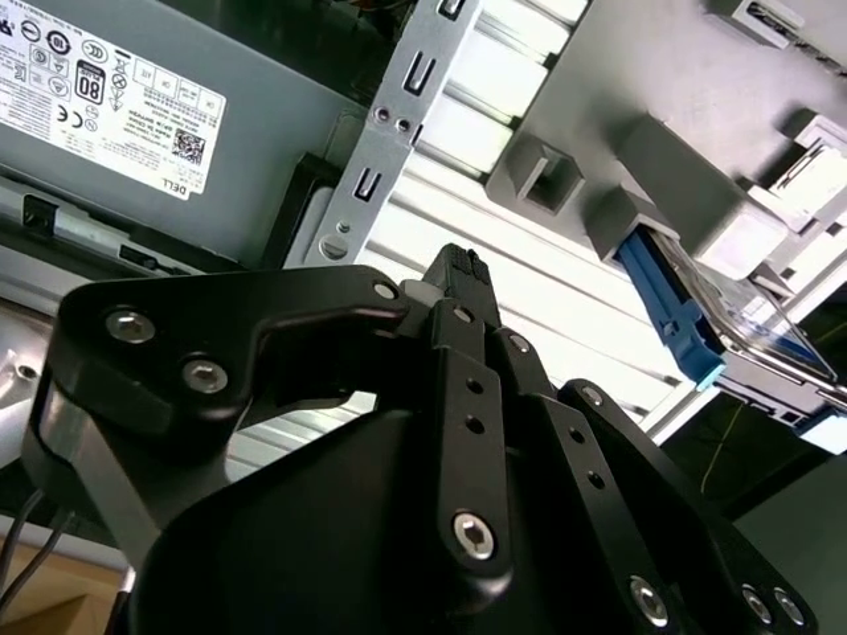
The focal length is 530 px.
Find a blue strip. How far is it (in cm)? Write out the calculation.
Location: (675, 318)
Endpoints: (652, 321), (690, 299)
Apparent size = √((690 - 652)² + (321 - 299)²) = 44 px
Physical size ≈ 2.1 cm
Depth = focal length × physical size / apparent size = 530 × 2.1 / 44 = 25.3 cm
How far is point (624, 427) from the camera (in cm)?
11.2
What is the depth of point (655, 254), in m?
0.296
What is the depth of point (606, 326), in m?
0.411
